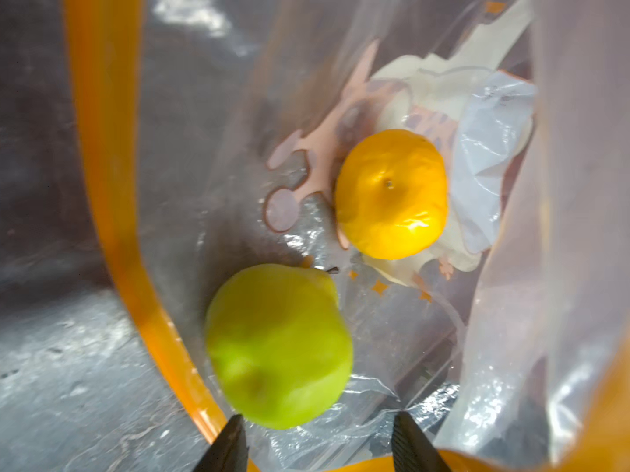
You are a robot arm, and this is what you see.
Tell the distance of the fingers tips to the pear at 278,345. Measure in millimeters.
Answer:
Distance from the claw tips to the pear at 278,345 is estimated at 41 mm.
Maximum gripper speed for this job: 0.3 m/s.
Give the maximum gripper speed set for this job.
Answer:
0.3 m/s
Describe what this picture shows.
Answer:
A gripper's dark fingertips reach toward a green pear-like fruit and a small orange citrus fruit in a clear plastic bag with orange edging and printed patterns.
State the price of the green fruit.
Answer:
Can't tell from the photo.
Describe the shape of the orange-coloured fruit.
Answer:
It is roundish and slightly squat.
